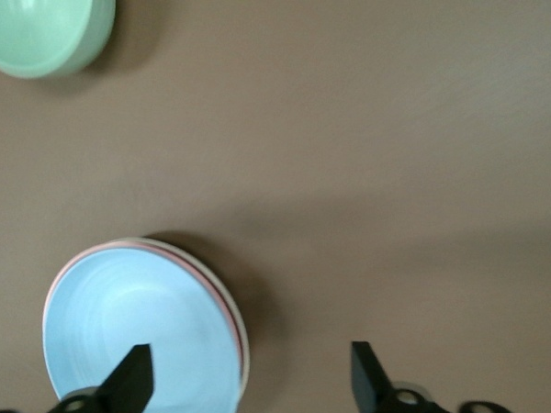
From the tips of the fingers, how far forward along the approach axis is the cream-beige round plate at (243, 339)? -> 5.2in
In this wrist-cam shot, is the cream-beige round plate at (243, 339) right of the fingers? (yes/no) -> no
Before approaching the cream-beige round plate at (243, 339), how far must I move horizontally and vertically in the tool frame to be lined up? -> 0.6in to the left / 2.2in down
